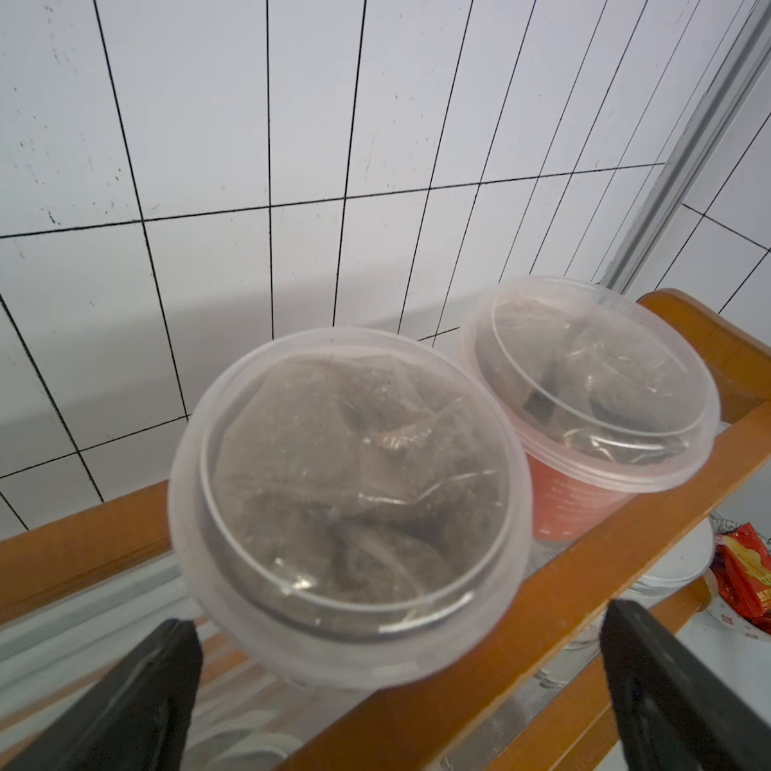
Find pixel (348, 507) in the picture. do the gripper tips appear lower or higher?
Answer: The gripper tips are lower in the picture.
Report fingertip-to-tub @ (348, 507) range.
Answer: 2.9 centimeters away.
